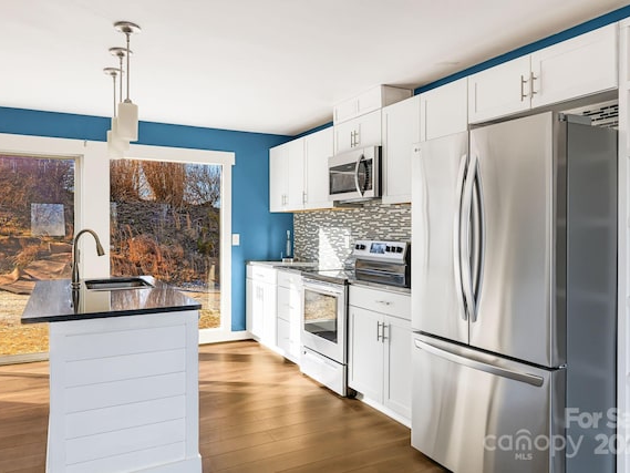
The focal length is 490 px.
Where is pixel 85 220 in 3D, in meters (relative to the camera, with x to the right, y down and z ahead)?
(-2.20, -0.15, 4.78)

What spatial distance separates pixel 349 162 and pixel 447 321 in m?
1.81

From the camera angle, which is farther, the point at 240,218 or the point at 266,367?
the point at 240,218

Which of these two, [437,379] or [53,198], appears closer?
[437,379]

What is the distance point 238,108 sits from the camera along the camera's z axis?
14.8 ft

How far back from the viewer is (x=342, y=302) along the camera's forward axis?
12.0 feet

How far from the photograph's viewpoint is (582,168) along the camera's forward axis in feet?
6.72

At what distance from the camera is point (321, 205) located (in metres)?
4.55

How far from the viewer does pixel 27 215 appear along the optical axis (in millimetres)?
4682

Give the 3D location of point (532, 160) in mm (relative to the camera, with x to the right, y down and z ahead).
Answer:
(922, -324, 2076)

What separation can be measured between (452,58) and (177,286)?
3.64 metres

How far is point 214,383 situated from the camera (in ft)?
13.2

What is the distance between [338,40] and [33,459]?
2.89 metres

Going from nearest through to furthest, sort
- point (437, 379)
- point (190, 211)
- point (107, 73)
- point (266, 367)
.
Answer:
1. point (437, 379)
2. point (107, 73)
3. point (266, 367)
4. point (190, 211)

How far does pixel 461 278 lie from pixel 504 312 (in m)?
0.27

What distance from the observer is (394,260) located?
3.41 m

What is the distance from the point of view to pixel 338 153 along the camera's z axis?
13.9 ft

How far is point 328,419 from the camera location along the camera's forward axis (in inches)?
129

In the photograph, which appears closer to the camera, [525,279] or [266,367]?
[525,279]

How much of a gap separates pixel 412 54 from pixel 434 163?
2.96 ft

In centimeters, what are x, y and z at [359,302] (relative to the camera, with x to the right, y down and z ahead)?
(32, 48, 353)

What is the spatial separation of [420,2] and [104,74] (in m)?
2.34

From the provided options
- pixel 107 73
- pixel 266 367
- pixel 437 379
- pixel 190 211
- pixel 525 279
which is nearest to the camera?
pixel 525 279
